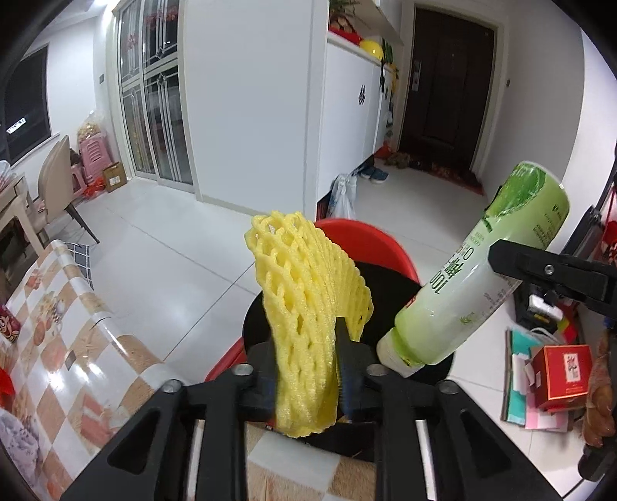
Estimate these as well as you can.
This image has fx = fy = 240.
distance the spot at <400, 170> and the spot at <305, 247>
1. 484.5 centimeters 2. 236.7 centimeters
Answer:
2
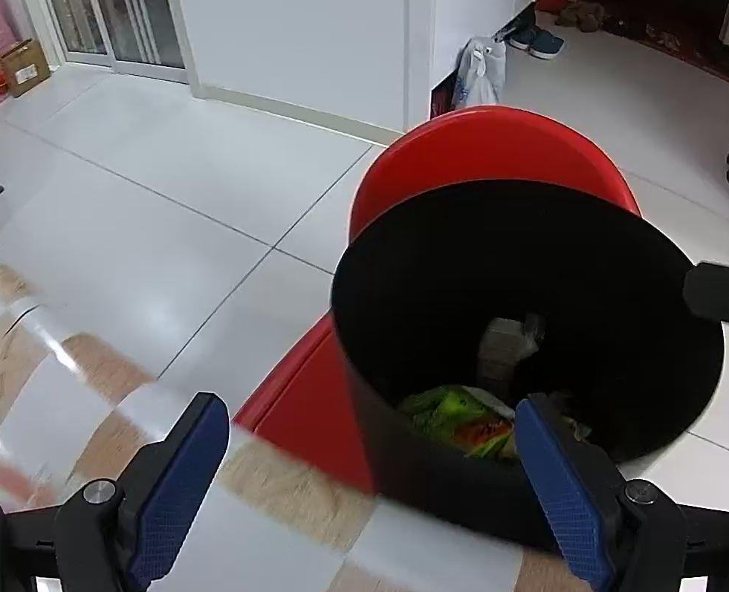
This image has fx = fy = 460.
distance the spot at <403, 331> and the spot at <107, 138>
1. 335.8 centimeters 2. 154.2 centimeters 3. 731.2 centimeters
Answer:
2
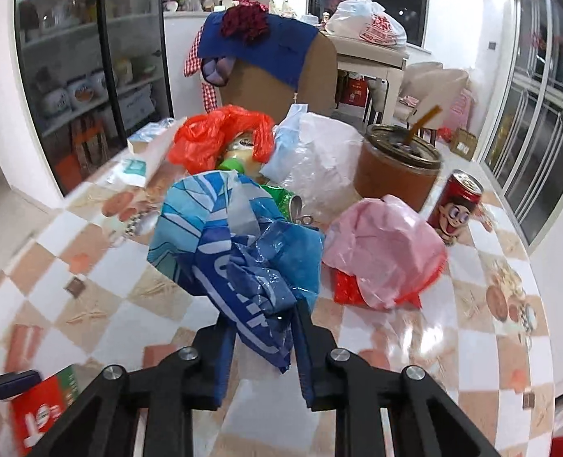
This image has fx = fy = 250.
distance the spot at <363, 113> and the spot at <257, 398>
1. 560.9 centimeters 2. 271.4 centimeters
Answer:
2
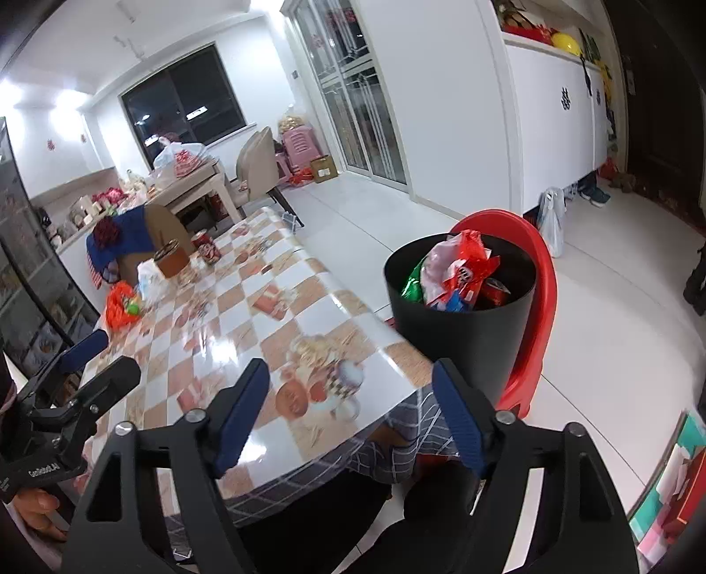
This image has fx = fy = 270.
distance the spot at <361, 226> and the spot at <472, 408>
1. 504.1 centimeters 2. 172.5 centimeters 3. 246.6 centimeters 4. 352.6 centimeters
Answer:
2
